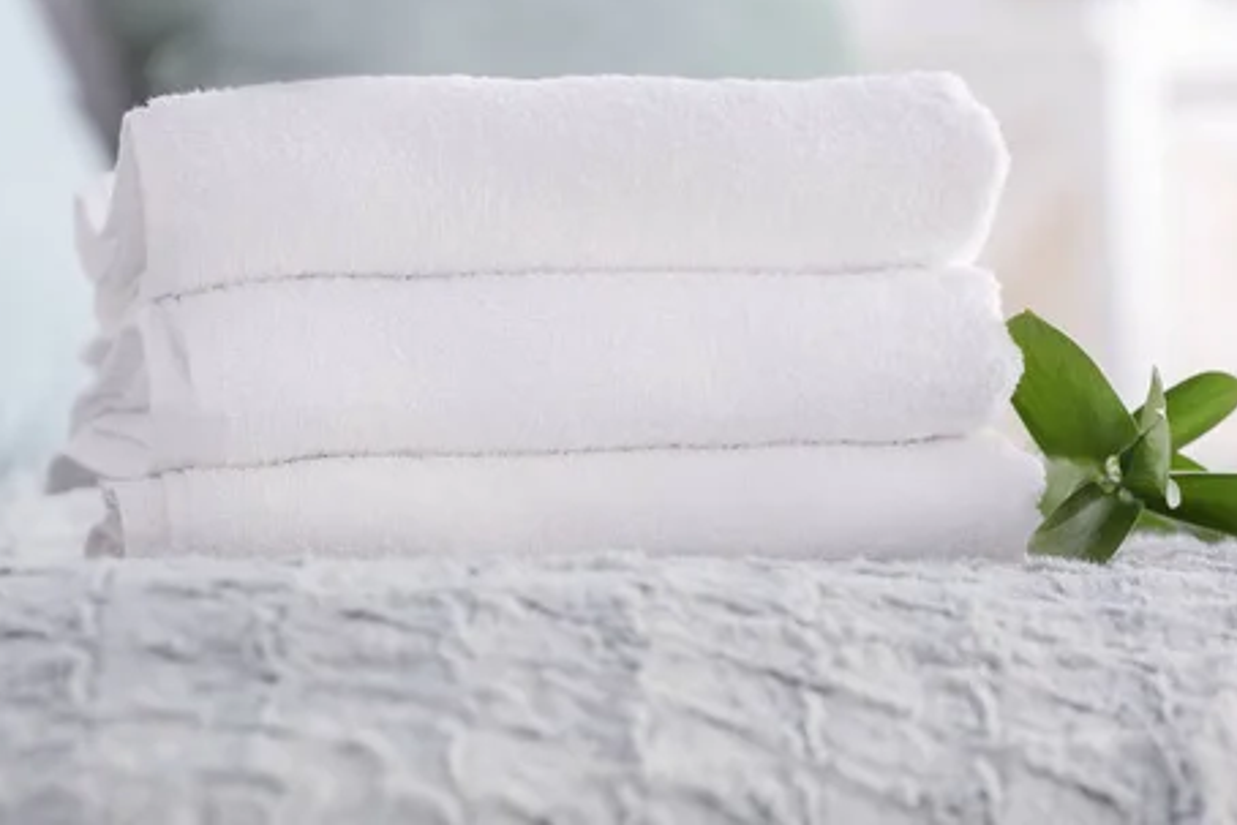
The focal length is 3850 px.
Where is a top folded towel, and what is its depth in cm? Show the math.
Position in the image: (546, 181)
Opposite edges: (80, 213), (1004, 164)
Apparent size = sqrt((1004 - 80)^2 + (213 - 164)^2) = 925 px
Actual size ≈ 32.5 cm
Depth = focal length * actual size / apparent size = 3850 * 32.5 / 925 = 135.3 cm
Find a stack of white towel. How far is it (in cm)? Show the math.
Position in the image: (551, 319)
Opposite edges: (102, 319), (1001, 319)
Apparent size = 1001 - 102 = 899 px
Actual size ≈ 31.3 cm
Depth = focal length * actual size / apparent size = 3850 * 31.3 / 899 = 134.0 cm
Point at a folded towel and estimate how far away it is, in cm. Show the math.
Position in the image: (549, 366)
Opposite edges: (83, 407), (1014, 349)
Apparent size = sqrt((1014 - 83)^2 + (407 - 349)^2) = 933 px
Actual size ≈ 32.2 cm
Depth = focal length * actual size / apparent size = 3850 * 32.2 / 933 = 132.9 cm
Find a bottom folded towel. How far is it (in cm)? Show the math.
Position in the image: (589, 502)
Opposite edges: (107, 510), (1039, 494)
Apparent size = sqrt((1039 - 107)^2 + (510 - 494)^2) = 932 px
Actual size ≈ 32.2 cm
Depth = focal length * actual size / apparent size = 3850 * 32.2 / 932 = 133.0 cm
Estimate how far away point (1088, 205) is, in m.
2.72
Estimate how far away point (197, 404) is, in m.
1.29
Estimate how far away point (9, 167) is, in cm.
207.4
